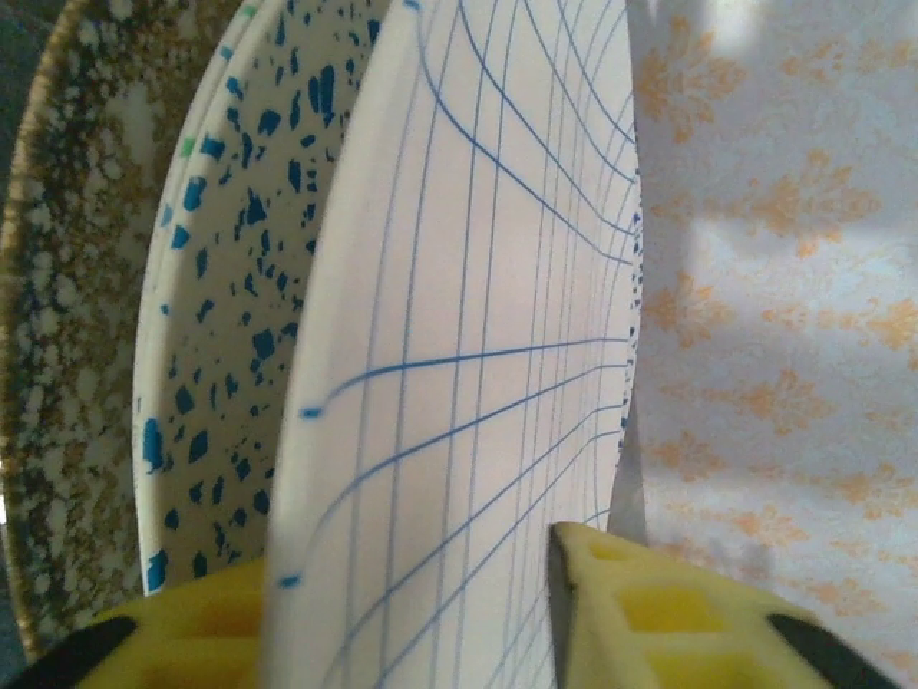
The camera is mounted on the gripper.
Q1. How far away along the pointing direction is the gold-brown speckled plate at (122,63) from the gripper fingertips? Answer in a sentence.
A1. Projected onto the approach axis, the distance from the fingertips to the gold-brown speckled plate at (122,63) comes to 1.4 centimetres.

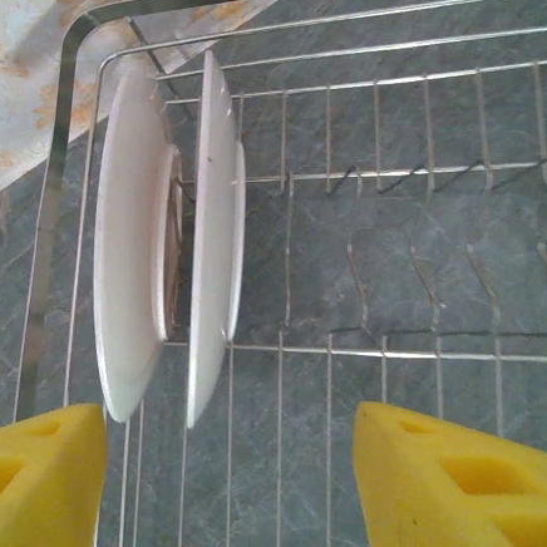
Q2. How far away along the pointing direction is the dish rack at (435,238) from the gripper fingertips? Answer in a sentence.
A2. Projected onto the approach axis, the distance from the fingertips to the dish rack at (435,238) comes to 21.1 centimetres.

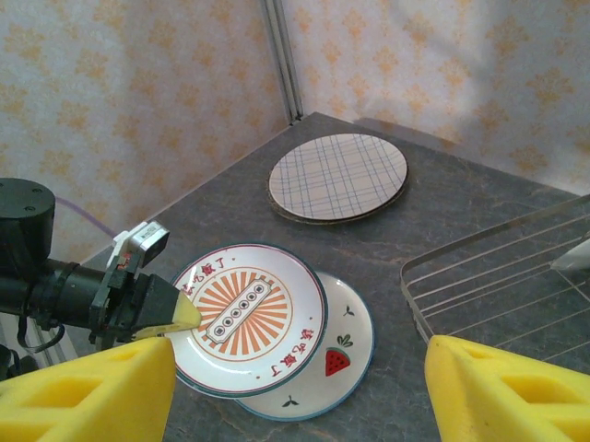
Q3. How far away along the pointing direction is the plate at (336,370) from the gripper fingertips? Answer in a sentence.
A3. Projected onto the approach axis, the distance from the fingertips to the plate at (336,370) comes to 23.5 centimetres.

